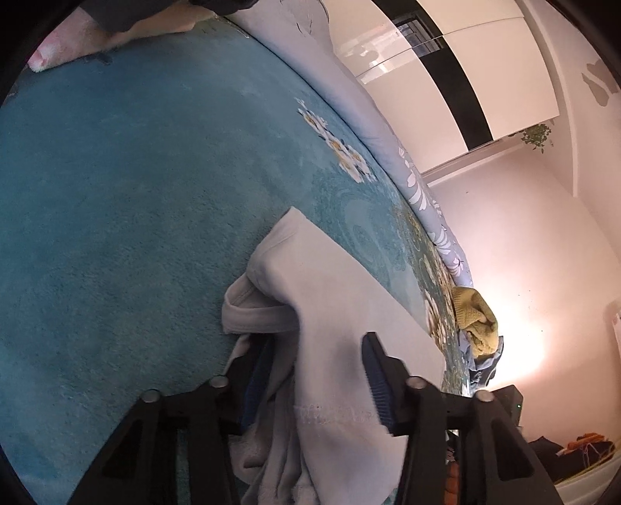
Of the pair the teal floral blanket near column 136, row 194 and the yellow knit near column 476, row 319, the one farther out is the yellow knit.
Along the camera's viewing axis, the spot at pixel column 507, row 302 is 176 centimetres out.
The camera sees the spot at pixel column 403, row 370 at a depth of 9 centimetres.
